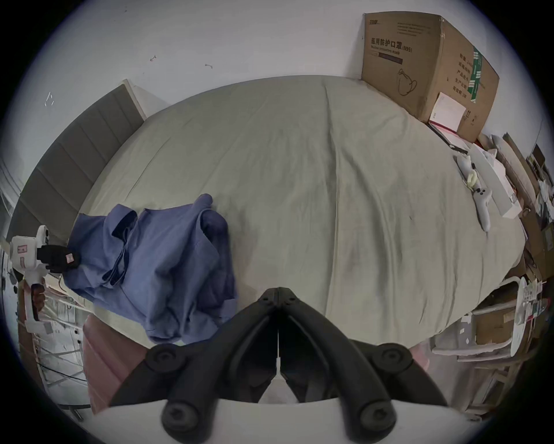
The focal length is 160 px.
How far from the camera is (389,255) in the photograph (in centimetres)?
17.8

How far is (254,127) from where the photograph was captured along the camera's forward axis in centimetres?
36.1

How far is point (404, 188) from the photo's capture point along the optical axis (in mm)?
229

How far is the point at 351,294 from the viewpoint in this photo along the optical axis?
0.163 meters

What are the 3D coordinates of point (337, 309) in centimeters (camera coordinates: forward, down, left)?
(15.7, 9.6, -6.7)

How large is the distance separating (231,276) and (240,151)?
24.8cm

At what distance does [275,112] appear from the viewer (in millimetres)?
401

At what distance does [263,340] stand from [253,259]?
0.446ft

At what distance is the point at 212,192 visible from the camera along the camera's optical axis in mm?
262

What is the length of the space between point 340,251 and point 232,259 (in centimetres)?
13.6

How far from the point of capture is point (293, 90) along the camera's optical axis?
512 mm

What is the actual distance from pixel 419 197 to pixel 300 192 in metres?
0.220

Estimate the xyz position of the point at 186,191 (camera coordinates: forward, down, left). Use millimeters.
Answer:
(275, -58, 170)

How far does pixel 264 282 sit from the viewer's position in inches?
7.18

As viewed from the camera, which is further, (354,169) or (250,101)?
(250,101)

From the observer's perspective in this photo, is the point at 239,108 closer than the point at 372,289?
No

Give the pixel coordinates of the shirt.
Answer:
(162, 257)

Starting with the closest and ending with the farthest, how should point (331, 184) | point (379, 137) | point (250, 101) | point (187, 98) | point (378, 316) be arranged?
1. point (378, 316)
2. point (331, 184)
3. point (379, 137)
4. point (250, 101)
5. point (187, 98)
